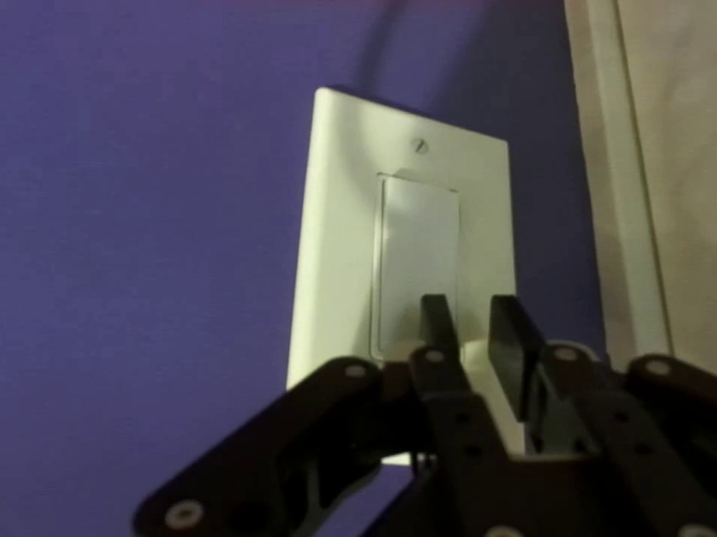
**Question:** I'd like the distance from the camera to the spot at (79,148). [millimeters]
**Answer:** I'd say 158 mm.

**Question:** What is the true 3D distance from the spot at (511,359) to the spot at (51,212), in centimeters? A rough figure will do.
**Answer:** They're about 13 cm apart.

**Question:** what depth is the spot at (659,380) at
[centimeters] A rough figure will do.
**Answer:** Estimated at 11 cm.

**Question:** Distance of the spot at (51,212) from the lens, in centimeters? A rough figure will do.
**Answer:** Maybe 15 cm.

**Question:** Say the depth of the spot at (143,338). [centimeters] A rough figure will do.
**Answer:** It's about 15 cm away.

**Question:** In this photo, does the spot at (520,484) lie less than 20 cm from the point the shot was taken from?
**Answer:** yes

